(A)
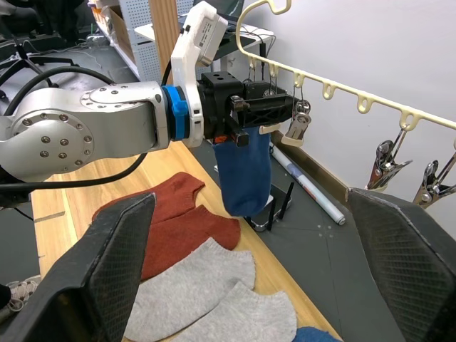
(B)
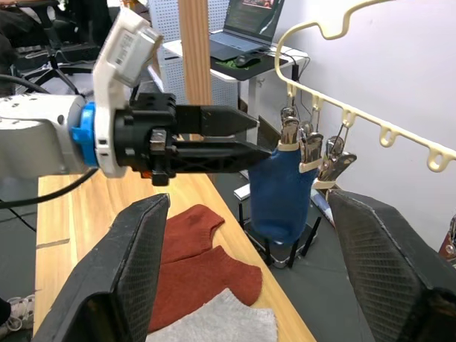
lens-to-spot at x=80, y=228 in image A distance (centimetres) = 44.6
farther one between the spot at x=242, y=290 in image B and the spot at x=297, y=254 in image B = spot at x=297, y=254 in image B
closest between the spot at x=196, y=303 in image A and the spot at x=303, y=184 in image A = spot at x=196, y=303 in image A
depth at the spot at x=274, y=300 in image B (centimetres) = 39.2
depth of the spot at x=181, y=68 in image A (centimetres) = 24.2
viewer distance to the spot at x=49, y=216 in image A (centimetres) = 46.1
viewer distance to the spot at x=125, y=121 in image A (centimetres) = 22.2
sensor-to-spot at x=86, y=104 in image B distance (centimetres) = 21.4
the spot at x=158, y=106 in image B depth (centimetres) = 21.5
